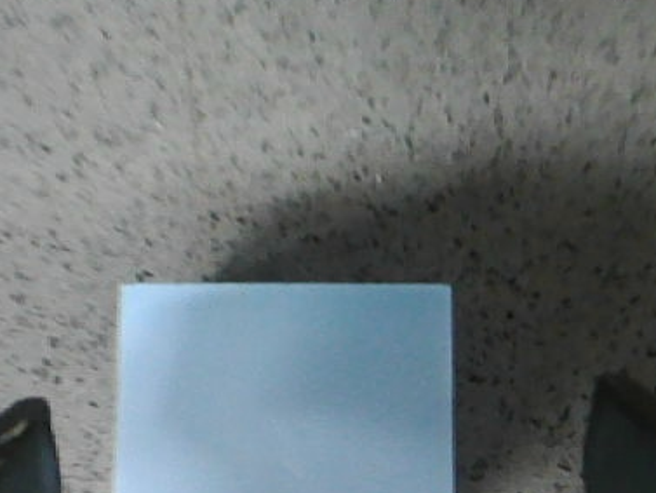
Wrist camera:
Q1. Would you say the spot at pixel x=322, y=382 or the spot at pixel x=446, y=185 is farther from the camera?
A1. spot at pixel x=446, y=185

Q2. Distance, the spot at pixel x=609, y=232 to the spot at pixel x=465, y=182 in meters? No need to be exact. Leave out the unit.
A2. 0.04

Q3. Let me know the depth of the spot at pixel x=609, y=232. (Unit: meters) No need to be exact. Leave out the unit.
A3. 0.21

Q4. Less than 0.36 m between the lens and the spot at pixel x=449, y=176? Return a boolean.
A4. true

